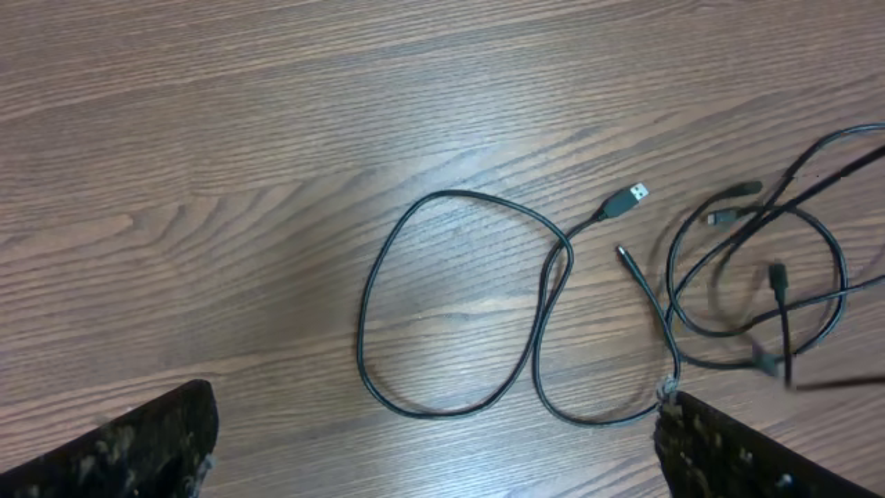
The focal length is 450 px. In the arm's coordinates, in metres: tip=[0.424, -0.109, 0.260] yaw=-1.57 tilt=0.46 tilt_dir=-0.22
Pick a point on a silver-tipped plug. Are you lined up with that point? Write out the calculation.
Silver-tipped plug: at (629, 197)
Where the gripper would land: (405, 288)
Error right in the image ≈ 0.179 m
Error up in the image ≈ 0.076 m
Image right, in the arm's axes = (cos(yaw), sin(yaw)) = (cos(-1.57), sin(-1.57)) = (0.001, -1.000)
Image up, in the arm's axes = (-sin(yaw), cos(yaw)) = (1.000, 0.001)
Move = error right · image right + error up · image up = 0.179 · (0.001, -1.000) + 0.076 · (1.000, 0.001) = (0.076, -0.179) m
New position = tip + move = (0.424, -0.109) + (0.076, -0.179) = (0.500, -0.288) m
Distance to move = √(0.076² + (-0.179)²) = 0.194 m
Lined up (within 0.02 m)? 0.194 ≥ 0.02, so no
